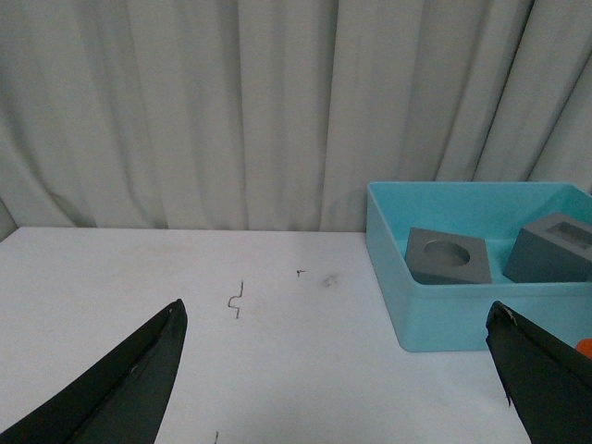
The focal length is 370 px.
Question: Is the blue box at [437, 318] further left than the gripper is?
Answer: No.

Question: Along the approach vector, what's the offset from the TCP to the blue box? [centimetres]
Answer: 20.2 cm.

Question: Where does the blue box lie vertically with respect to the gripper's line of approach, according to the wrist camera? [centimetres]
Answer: Down 20.0 cm.

